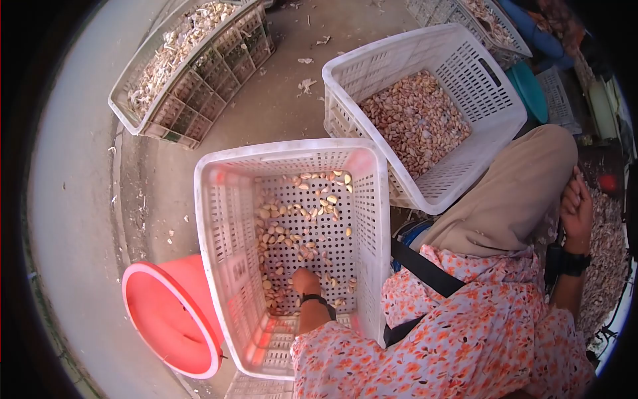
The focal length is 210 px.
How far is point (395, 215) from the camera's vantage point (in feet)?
2.175

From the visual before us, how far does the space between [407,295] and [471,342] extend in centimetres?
14.6

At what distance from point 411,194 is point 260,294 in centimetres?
56.2

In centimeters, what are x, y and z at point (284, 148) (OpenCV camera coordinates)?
(-8.3, -10.7, 33.5)

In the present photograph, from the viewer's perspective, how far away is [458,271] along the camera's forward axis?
23.6 cm

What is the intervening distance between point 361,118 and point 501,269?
334mm

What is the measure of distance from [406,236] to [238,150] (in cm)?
48.5

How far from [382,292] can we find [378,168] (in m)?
0.220

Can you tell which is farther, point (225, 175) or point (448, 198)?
point (225, 175)

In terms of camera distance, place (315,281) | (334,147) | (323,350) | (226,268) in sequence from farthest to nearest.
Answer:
1. (315,281)
2. (226,268)
3. (334,147)
4. (323,350)

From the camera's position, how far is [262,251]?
0.631m

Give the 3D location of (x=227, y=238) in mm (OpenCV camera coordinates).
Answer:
(-248, 67, 438)

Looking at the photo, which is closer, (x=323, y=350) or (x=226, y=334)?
(x=323, y=350)

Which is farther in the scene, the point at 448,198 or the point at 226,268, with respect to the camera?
the point at 226,268

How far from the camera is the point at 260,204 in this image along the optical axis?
2.032 feet

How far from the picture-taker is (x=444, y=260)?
0.852 feet

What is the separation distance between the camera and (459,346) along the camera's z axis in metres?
0.144

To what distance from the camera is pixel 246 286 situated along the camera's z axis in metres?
0.510

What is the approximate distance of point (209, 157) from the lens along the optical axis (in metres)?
0.326

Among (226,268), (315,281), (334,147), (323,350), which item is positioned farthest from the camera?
(315,281)

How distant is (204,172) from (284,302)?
0.513 m

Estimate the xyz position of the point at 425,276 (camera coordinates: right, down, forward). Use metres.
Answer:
(0.143, 0.102, 0.280)

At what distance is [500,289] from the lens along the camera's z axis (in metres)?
0.186
